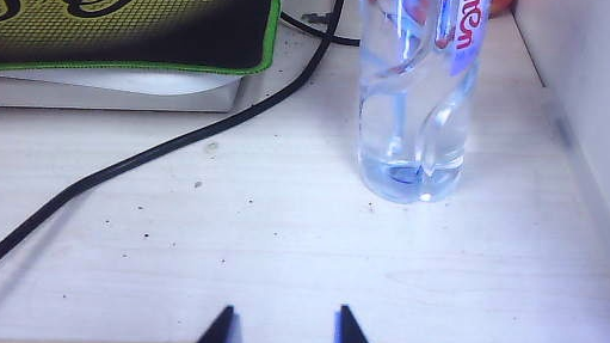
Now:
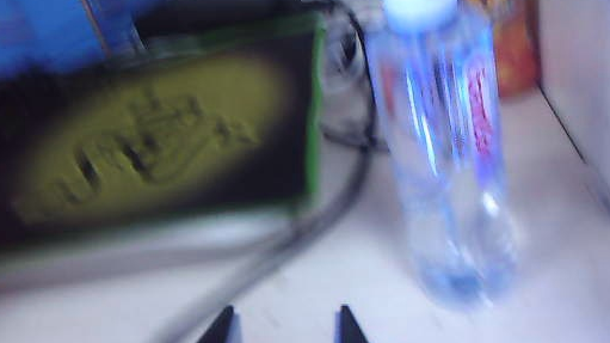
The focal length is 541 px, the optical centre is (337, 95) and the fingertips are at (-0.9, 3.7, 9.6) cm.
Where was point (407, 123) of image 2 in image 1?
out of view
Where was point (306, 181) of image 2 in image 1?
[262, 50]
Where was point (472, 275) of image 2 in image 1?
[416, 168]
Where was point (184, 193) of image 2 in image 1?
[117, 34]
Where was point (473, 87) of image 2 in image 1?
out of view
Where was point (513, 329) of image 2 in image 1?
[447, 228]
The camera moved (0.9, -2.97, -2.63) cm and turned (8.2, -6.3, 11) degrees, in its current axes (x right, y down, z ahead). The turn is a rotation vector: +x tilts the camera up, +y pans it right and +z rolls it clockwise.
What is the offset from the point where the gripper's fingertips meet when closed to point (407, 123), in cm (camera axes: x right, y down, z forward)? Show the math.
Match in image 1: out of view, so can't triangulate
Estimated depth ≈ 24.6 cm
Right of the camera = (x - centre x) × depth / focal length = (407 - 337) × 24.6 / 541 = 3.2 cm
Down from the camera = (y - centre y) × depth / focal length = (123 - 95) × 24.6 / 541 = 1.3 cm
From the fingertips = (right, down, depth) - fingertips = (3.2, 1.3, 24.6) - (-0.9, 3.7, 9.6) = (4.1, -2.4, 15.0) cm
If I closed now, would that point be between the fingertips? no
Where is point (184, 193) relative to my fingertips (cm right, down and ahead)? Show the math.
Match in image 1: (117, 34)
Lens distortion: small
Corrected for the turn = (117, 34) rotated by (-8.2, 6.3, -11) degrees = (184, 148)
Shift in y = 148 - 193 = -45 px
Pixels from centre = 148 - 95 = 53 px
Depth = (focal length × move down - pixels from centre × move ahead) / shift = (541 × (-2.97) - 53 × (-2.63)) / (-45) = (-1606.77 - (-139.39)) / (-45) = -1467.38 / (-45) = 32.6 cm
Right of the camera = (x - centre x) × depth / focal length = (184 - 337) × 32.6 / 541 = -9.2 cm
Down from the camera = (y - centre y) × depth / focal length = (193 - 95) × 32.6 / 541 = 5.9 cm
From the fingertips = (right, down, depth) - fingertips = (-9.2, 5.9, 32.6) - (-0.9, 3.7, 9.6) = (-8.3, 2.2, 23.0) cm
If I closed now, would that point be between the fingertips? no
